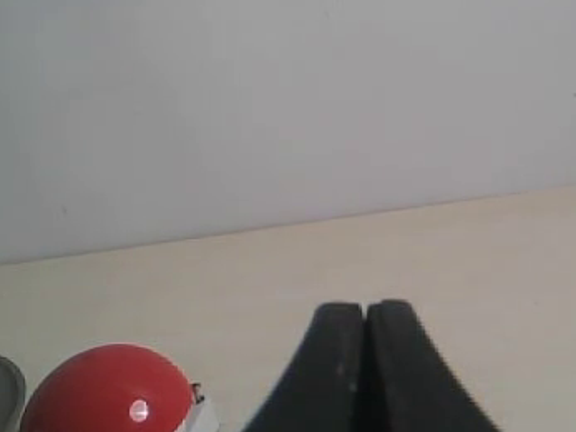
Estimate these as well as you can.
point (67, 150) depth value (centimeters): 71.9
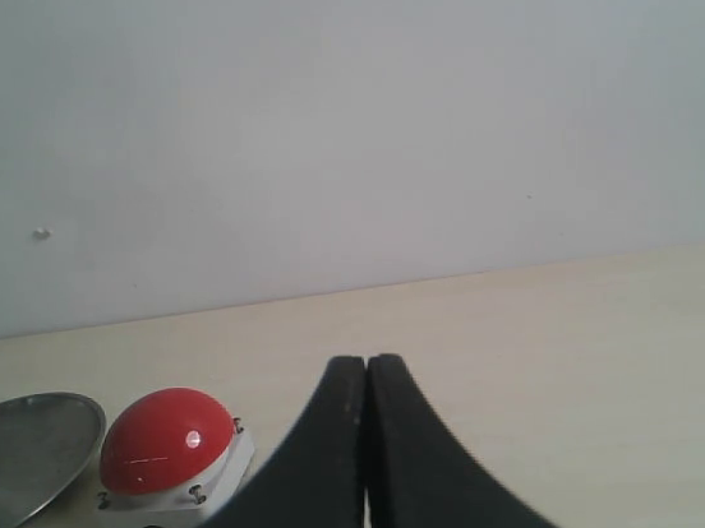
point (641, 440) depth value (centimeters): 41.4
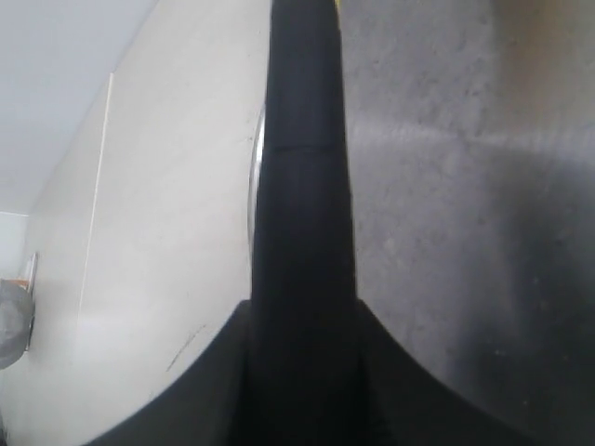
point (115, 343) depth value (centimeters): 41.7
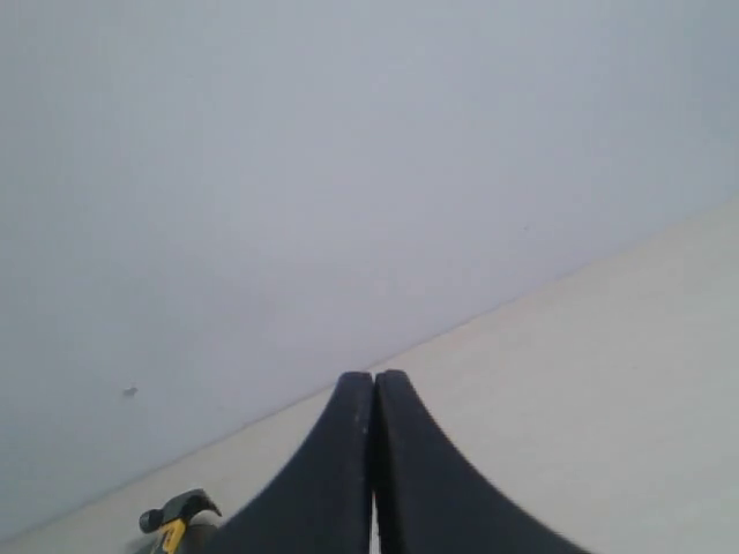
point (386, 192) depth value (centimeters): 63.6
